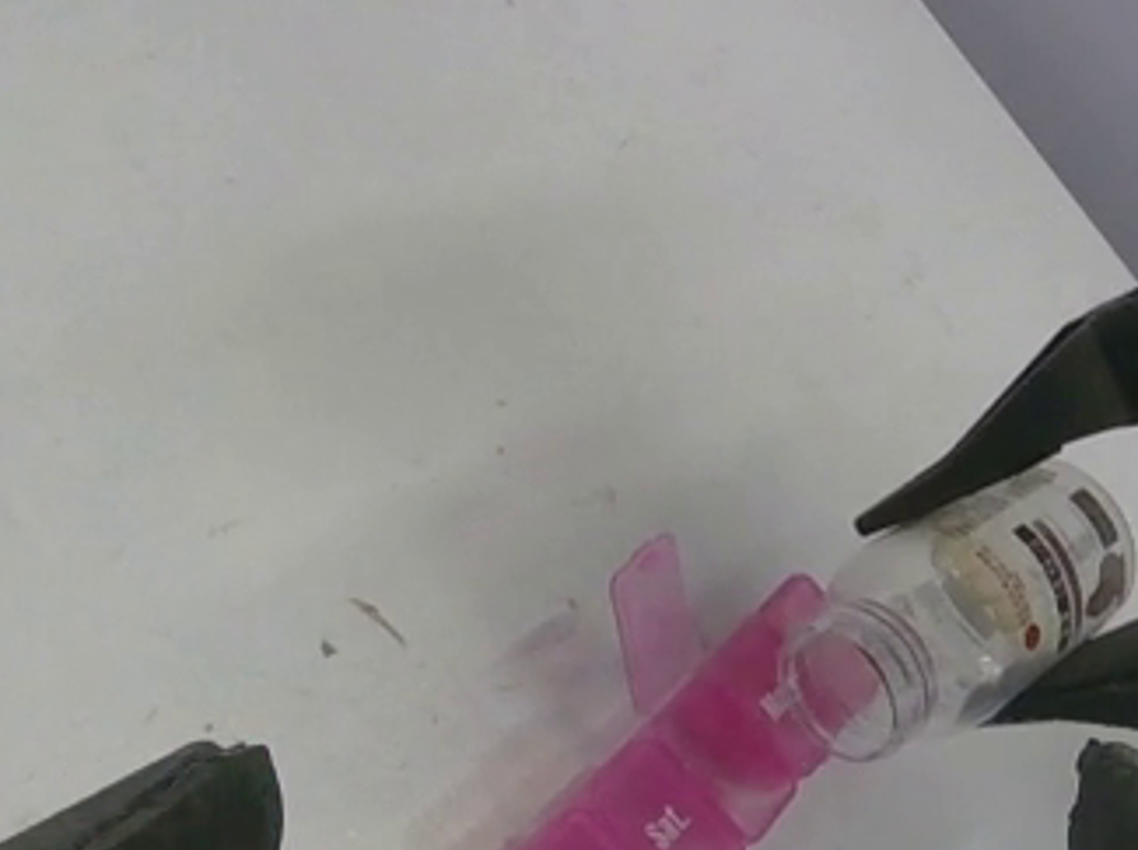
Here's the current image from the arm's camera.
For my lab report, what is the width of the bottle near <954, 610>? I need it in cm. The width across the bottle near <954, 610> works out to 4.7cm.
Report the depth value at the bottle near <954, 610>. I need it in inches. The bottle near <954, 610> is at a depth of 12.3in.
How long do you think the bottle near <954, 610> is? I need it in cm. The object referred to as the bottle near <954, 610> is roughly 9.7cm long.
